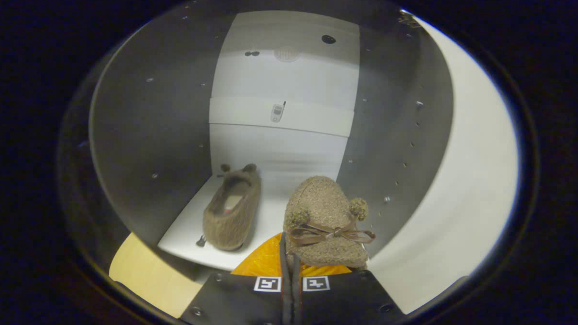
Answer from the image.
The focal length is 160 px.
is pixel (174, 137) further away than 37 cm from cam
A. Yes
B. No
B
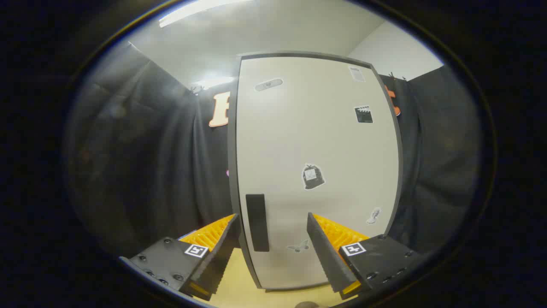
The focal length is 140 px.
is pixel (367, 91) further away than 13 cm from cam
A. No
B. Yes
B
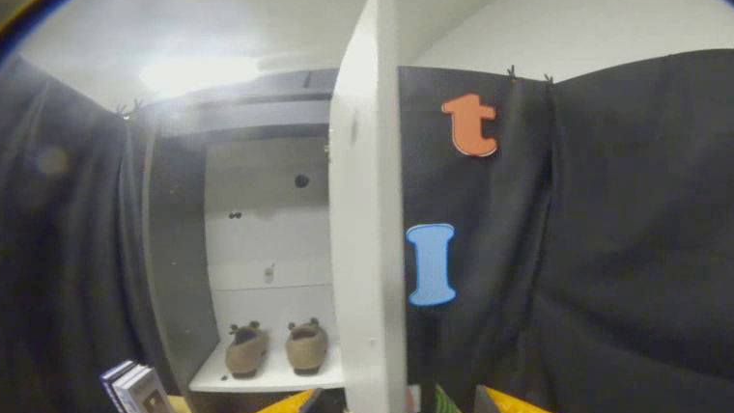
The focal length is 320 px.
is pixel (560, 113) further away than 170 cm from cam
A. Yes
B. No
B
